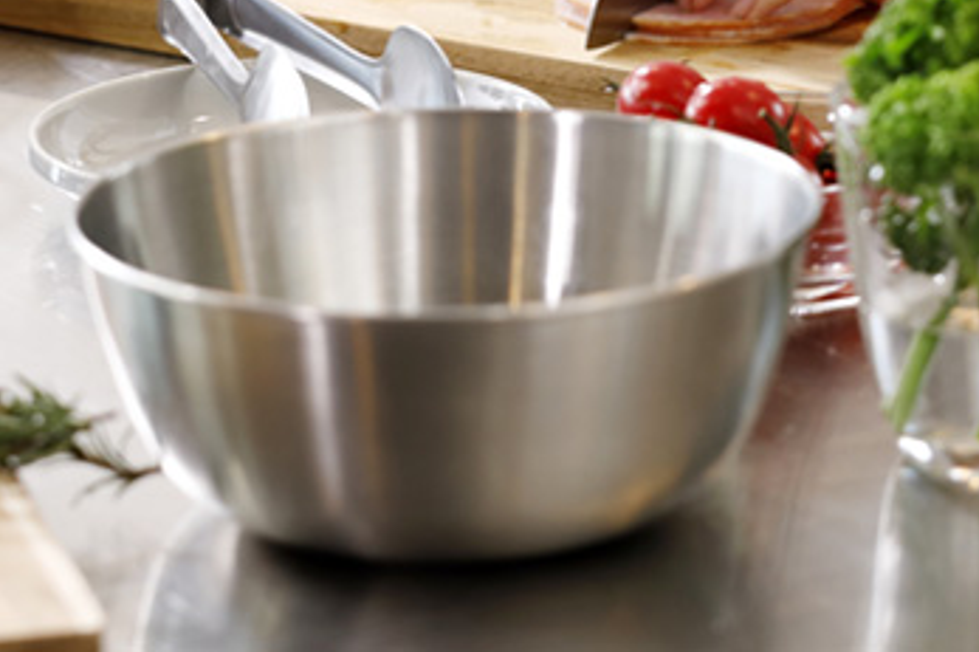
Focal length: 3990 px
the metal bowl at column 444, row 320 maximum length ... 7.0 inches
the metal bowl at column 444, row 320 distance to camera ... 39.8 inches
